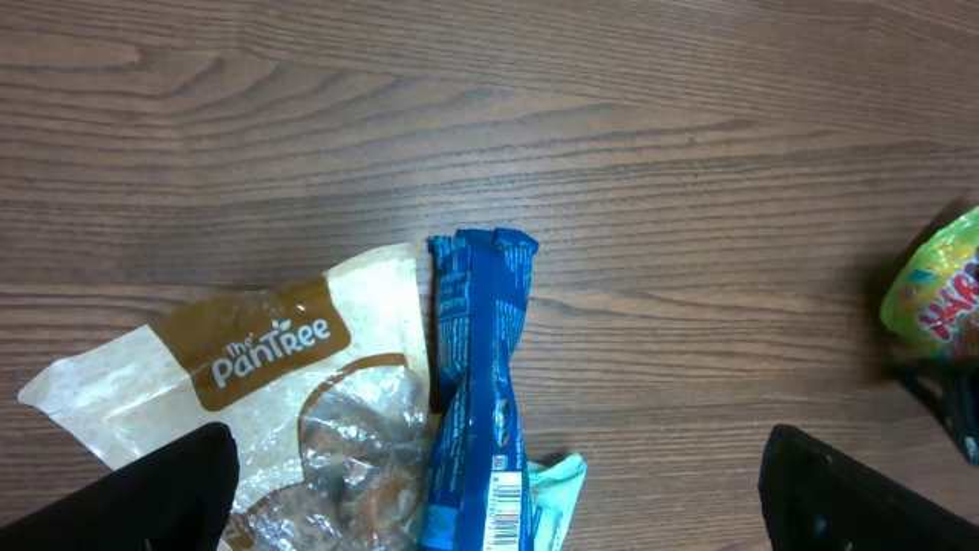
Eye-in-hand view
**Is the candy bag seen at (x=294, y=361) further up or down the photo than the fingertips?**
up

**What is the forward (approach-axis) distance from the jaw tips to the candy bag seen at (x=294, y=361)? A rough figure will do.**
12 cm

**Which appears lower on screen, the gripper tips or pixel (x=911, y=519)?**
pixel (x=911, y=519)

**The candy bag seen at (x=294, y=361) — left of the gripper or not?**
yes

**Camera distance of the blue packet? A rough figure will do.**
21 cm

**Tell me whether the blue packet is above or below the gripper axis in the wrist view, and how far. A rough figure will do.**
11 cm down

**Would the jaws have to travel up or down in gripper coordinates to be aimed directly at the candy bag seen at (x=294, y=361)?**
down

